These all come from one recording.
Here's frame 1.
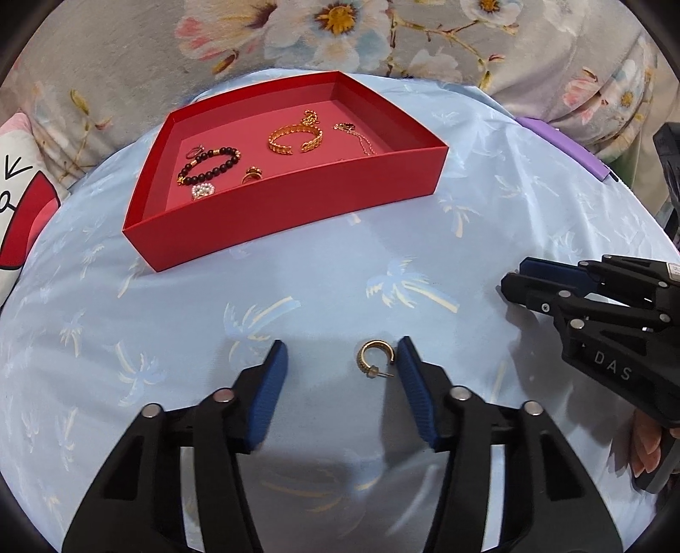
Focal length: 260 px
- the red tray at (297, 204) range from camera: 7 inches
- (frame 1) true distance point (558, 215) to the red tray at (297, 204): 10 inches
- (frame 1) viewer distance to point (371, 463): 4 inches
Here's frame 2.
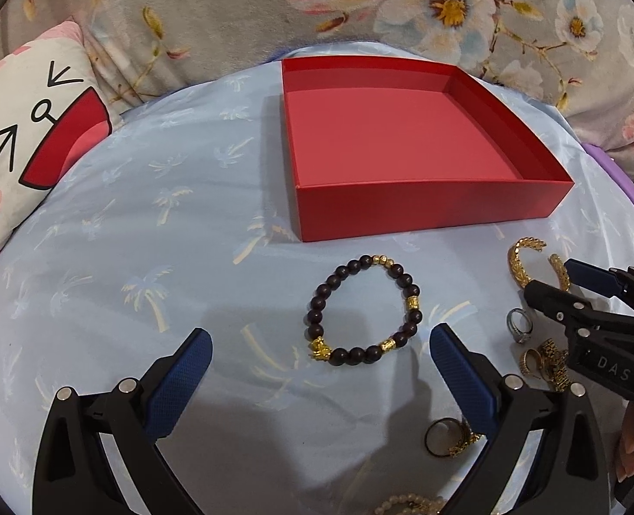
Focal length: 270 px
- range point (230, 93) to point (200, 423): 15 inches
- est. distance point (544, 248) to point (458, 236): 4 inches
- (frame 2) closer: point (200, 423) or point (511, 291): point (200, 423)
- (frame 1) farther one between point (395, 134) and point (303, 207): point (395, 134)
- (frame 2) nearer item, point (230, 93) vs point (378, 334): point (378, 334)
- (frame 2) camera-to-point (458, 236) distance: 7 inches
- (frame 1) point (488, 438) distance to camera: 2 inches
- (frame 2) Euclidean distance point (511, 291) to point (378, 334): 4 inches
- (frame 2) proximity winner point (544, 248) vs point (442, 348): point (442, 348)
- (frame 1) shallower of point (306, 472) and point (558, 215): point (306, 472)
